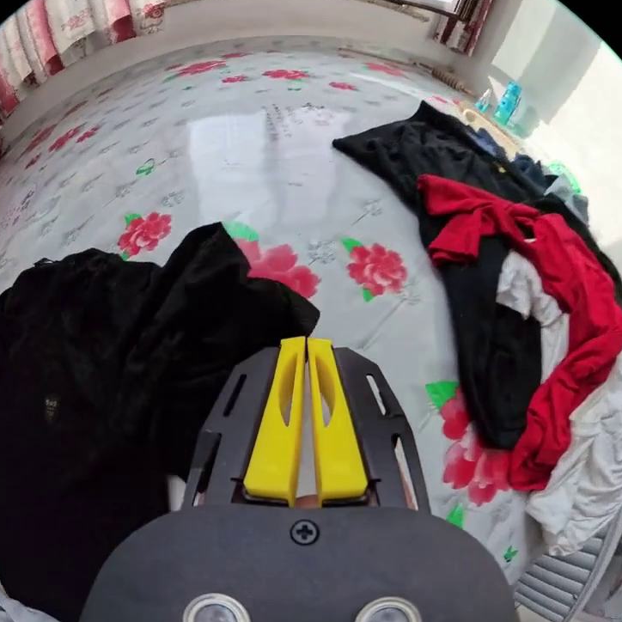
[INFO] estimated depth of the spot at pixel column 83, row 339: 29.4 cm.
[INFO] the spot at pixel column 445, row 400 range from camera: 36.2 cm.
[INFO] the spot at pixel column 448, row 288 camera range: 41.7 cm.
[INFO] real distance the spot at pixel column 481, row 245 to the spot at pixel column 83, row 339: 75.4 cm.
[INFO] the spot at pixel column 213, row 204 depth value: 43.6 cm.
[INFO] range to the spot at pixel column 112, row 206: 41.4 cm.
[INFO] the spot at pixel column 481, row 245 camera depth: 41.0 cm.
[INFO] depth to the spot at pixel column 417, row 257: 45.9 cm.
